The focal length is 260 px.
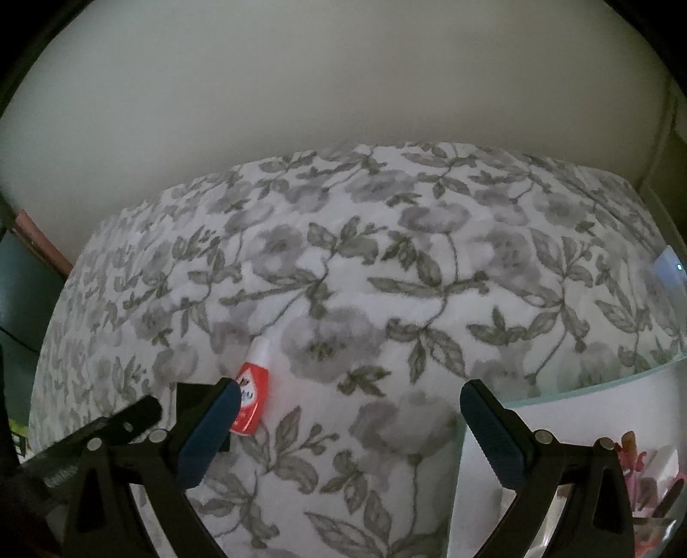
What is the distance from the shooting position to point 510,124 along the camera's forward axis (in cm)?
27.2

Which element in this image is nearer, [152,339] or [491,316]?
[491,316]

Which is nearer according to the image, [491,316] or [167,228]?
[491,316]

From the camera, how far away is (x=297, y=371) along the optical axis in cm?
18.7

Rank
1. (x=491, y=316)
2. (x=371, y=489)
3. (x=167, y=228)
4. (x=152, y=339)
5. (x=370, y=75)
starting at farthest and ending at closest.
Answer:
(x=167, y=228) → (x=370, y=75) → (x=152, y=339) → (x=491, y=316) → (x=371, y=489)

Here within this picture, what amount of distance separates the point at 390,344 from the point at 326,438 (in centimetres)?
8.0

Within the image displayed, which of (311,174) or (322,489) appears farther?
(311,174)

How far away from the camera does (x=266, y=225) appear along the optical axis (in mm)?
272

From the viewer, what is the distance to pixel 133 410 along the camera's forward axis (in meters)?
0.106

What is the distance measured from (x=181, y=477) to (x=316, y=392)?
12.7cm

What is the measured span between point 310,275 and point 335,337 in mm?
59

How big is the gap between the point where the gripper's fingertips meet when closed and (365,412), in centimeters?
5.2

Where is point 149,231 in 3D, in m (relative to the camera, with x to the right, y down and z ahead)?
(-0.338, -0.120, 0.346)

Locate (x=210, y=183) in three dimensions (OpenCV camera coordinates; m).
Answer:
(-0.228, -0.197, 0.365)

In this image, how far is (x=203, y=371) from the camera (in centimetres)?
20.1

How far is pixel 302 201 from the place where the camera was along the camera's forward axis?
27.9 centimetres

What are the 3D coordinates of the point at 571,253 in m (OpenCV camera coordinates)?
(0.215, -0.047, 0.185)

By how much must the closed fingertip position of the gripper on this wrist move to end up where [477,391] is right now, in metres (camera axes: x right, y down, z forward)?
(0.049, -0.002, -0.039)

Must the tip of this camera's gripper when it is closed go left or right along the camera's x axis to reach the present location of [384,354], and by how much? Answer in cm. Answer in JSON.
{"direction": "right", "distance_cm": 2.5}

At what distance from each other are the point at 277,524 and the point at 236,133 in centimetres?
50.0

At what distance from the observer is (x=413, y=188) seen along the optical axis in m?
0.257

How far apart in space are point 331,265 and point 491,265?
5.33 inches

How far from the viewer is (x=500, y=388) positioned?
153mm

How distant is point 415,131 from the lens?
32.2 cm

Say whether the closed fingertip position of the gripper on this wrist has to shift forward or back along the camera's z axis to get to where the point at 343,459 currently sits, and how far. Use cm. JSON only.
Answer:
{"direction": "forward", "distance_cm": 2.2}

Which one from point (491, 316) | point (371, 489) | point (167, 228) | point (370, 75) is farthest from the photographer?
point (167, 228)

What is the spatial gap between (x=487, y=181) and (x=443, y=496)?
11.89 inches
